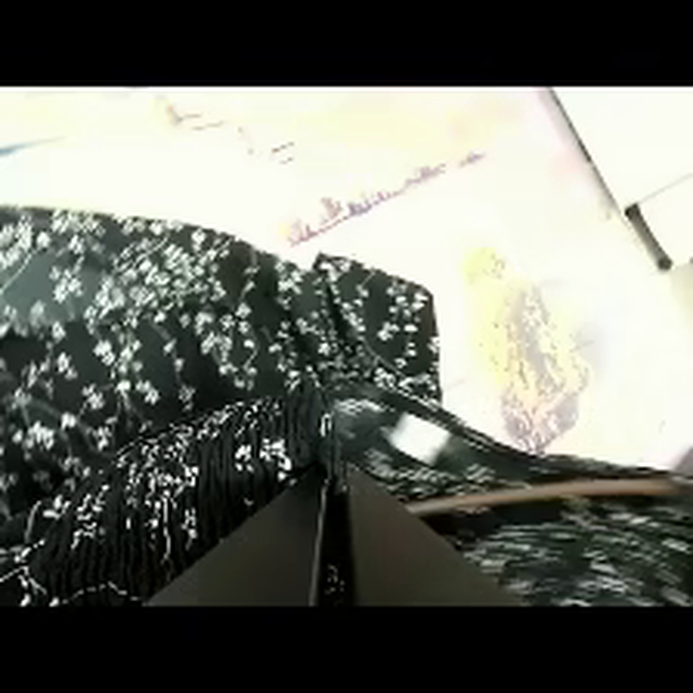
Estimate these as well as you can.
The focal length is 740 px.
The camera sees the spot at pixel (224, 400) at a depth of 459mm.
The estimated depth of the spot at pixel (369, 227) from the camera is 601mm.
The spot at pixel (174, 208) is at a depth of 490mm.
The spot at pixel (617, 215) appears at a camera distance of 864mm.
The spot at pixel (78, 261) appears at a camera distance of 434mm.
